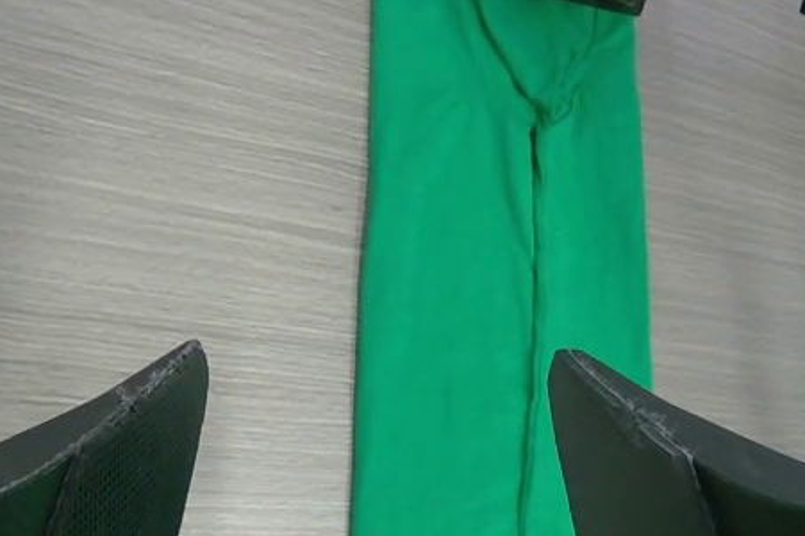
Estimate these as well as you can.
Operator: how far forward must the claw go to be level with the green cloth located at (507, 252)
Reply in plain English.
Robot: Along the gripper's pointing direction, the green cloth located at (507, 252) lies ahead of the fingertips by 0.22 m.
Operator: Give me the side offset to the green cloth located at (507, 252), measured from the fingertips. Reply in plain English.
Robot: For the fingers to line up with the green cloth located at (507, 252), the hand should shift 0.08 m to the right.
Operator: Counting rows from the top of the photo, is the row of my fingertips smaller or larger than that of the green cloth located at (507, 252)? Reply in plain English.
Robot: The row number is larger for the fingertips.
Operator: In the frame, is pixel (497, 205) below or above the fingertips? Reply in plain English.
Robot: In the frame, pixel (497, 205) is above the fingertips.
